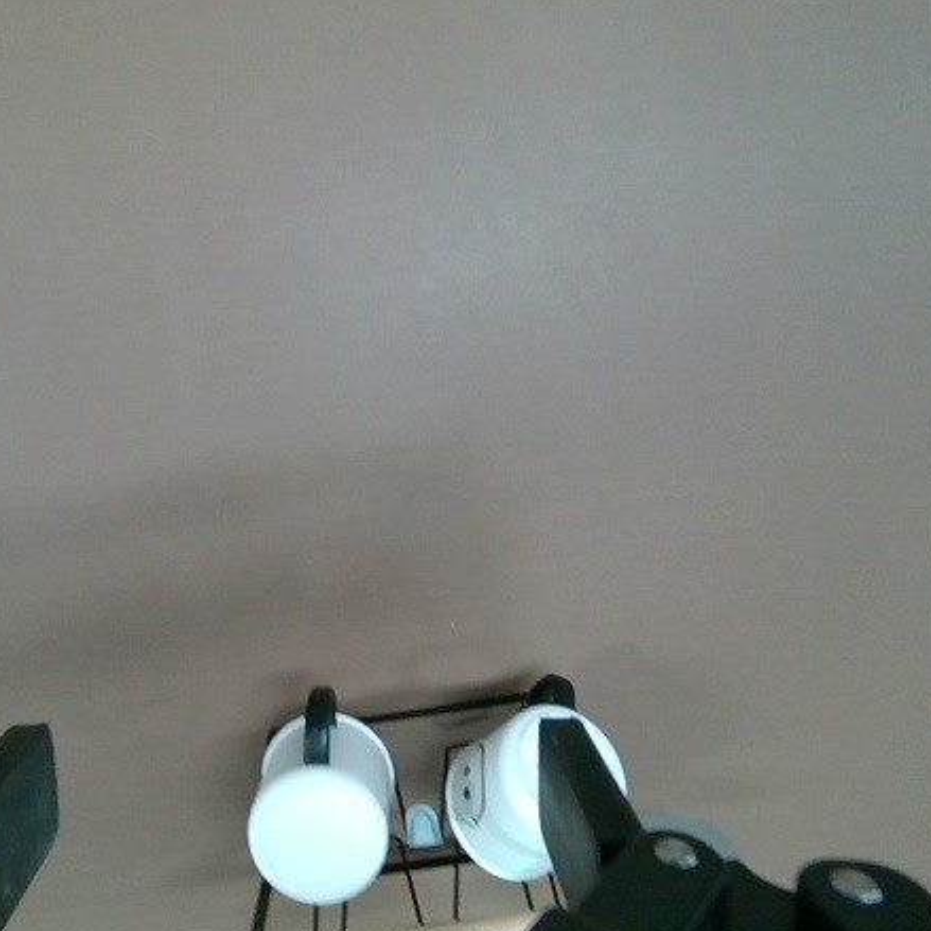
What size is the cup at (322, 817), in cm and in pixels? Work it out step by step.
Actual size ≈ 12.1 cm
Edges: (302, 902), (347, 714)
Size in pixels = √((347 - 302)² + (902 - 714)²) = 193 px
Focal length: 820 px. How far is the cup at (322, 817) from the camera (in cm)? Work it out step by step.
Depth = focal length × actual size / size in pixels = 820 × 12.1 / 193 = 51.4 cm
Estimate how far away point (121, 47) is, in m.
0.585
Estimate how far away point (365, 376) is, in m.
0.613
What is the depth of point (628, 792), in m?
0.653
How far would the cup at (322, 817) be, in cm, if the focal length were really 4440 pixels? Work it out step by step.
Depth = focal length × actual size / size in pixels = 4440 × 12.1 / 193 = 278.4 cm
